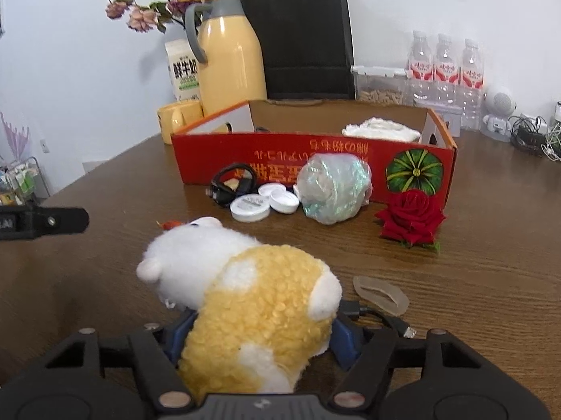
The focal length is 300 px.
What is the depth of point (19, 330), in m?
0.192
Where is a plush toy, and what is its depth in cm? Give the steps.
Pixel: (266, 302)
Edges: (193, 326), (328, 268)
Apparent size = √((328 − 193)² + (326 − 268)²) = 147 px
Physical size ≈ 5.7 cm
Distance from the camera = focal length × physical size / apparent size = 300 × 5.7 / 147 = 11.6 cm
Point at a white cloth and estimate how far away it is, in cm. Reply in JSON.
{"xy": [374, 128], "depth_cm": 33.3}
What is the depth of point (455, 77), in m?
0.488
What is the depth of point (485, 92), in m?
0.479
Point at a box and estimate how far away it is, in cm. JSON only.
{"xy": [237, 144], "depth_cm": 31.9}
